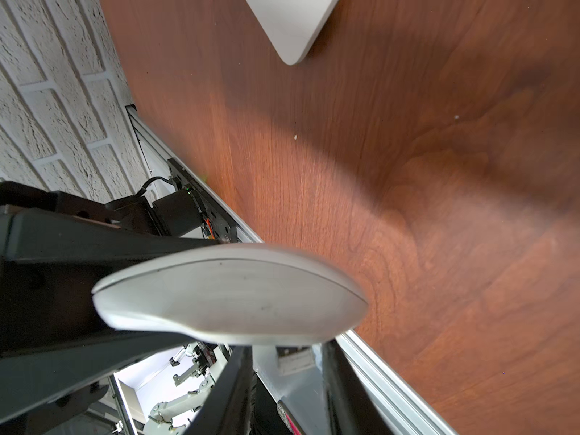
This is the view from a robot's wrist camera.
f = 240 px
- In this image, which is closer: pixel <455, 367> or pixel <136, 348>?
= pixel <136, 348>
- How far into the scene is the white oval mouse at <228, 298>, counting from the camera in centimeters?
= 8.1
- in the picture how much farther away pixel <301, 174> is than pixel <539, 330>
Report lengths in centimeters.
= 7.7
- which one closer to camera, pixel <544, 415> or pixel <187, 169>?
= pixel <544, 415>
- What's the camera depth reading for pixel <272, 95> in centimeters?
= 17.1
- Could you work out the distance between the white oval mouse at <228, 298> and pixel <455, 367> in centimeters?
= 15.8
